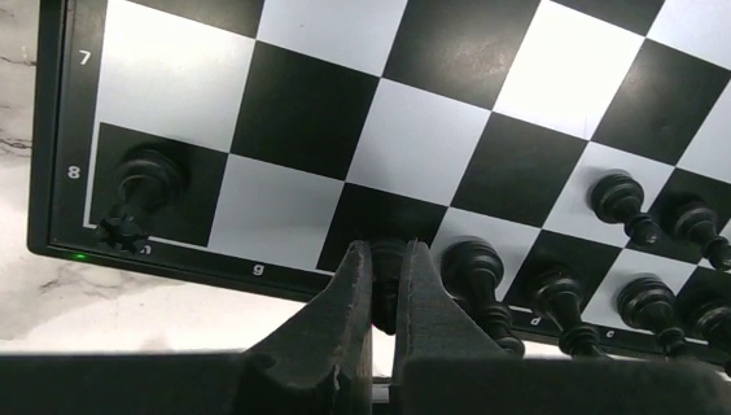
Input: Using depth, how far is the spot at <607, 204> from the spot at <302, 110>? In centimeters, please.
Output: 9.2 centimeters
Input: distance from camera to the spot at <302, 110>? In centimeters, please.
Output: 14.5 centimeters
Input: Does the gap between the lens and the spot at <39, 218> exceed 8.6 centimeters? Write 1 for yes and 0 for no.
Output: 1
Input: Along the viewing direction, how far away is the spot at <442, 304>? In centimeters, please.
Output: 9.8 centimeters
Input: How far from the camera would you say the spot at <279, 291> is? In centimeters, please.
Output: 17.5 centimeters
